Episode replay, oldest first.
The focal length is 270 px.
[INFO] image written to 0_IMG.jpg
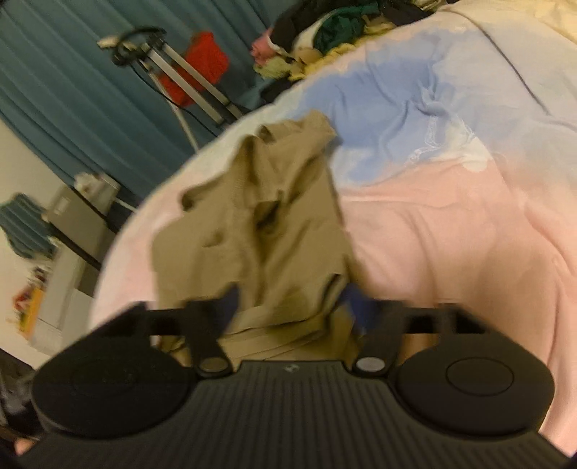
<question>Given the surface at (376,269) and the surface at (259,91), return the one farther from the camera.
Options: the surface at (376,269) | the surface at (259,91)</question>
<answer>the surface at (259,91)</answer>
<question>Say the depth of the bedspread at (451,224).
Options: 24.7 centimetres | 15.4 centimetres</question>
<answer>15.4 centimetres</answer>
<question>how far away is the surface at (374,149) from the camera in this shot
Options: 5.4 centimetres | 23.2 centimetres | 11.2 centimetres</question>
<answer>23.2 centimetres</answer>
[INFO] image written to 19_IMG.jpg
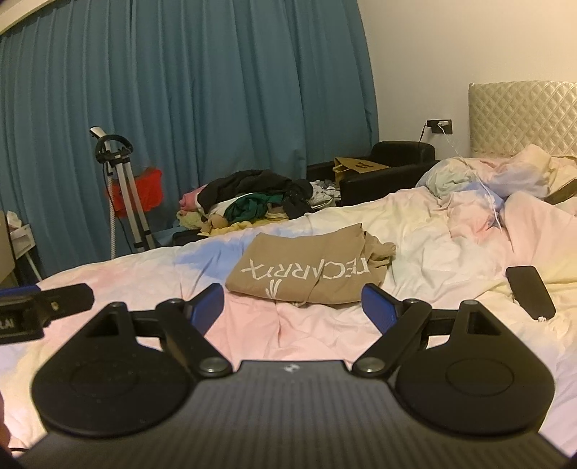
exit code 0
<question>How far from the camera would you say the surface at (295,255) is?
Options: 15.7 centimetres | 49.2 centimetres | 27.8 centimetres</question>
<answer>49.2 centimetres</answer>
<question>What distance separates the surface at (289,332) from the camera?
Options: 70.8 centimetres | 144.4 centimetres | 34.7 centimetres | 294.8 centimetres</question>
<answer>34.7 centimetres</answer>
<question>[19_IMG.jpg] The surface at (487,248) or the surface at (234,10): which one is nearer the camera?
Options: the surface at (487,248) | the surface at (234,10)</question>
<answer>the surface at (487,248)</answer>
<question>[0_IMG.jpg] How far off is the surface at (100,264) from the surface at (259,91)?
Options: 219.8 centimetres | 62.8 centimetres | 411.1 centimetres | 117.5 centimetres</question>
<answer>117.5 centimetres</answer>
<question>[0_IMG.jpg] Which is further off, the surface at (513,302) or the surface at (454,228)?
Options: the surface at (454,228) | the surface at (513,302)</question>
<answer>the surface at (454,228)</answer>
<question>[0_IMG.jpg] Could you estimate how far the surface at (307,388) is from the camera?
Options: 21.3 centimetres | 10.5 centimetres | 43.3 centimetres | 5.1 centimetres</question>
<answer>5.1 centimetres</answer>
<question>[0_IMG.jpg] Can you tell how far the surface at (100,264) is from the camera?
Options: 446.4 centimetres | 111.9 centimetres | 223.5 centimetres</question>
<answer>111.9 centimetres</answer>
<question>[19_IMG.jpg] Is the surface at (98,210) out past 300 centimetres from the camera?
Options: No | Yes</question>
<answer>No</answer>
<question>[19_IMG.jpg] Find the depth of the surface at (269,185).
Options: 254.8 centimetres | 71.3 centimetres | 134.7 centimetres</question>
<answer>134.7 centimetres</answer>
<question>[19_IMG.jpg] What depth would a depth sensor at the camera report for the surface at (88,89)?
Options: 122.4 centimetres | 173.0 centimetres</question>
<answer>122.4 centimetres</answer>
